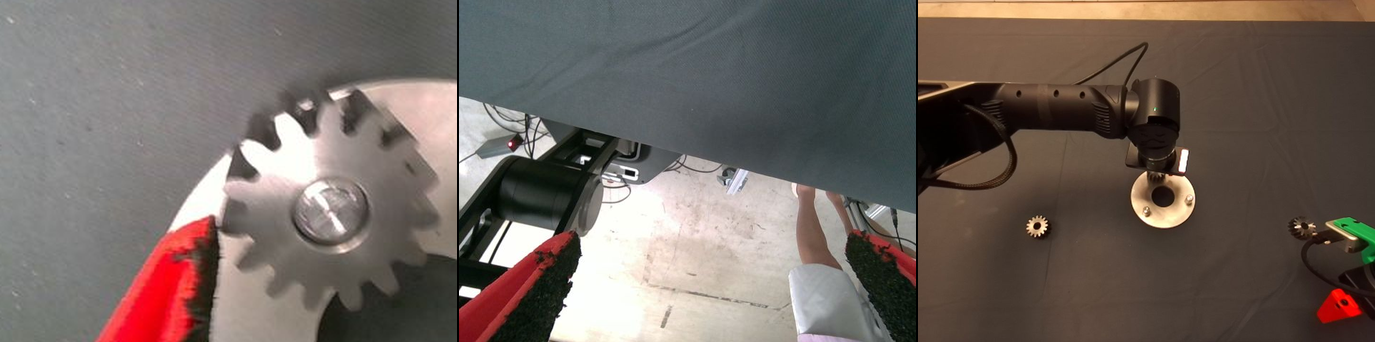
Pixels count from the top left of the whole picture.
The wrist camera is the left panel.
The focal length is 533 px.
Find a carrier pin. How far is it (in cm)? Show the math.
Pixel: (332, 208)
Edges: (294, 207), (367, 219)
Size in pixels = √((367 − 294)² + (219 − 207)²) = 74 px
Actual size ≈ 1.3 cm
Distance from the camera = focal length × actual size ÷ size in pixels = 533 × 1.3 ÷ 74 = 9.4 cm
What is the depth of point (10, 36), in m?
0.119
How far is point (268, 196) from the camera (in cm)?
9.4
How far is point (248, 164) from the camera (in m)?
0.097
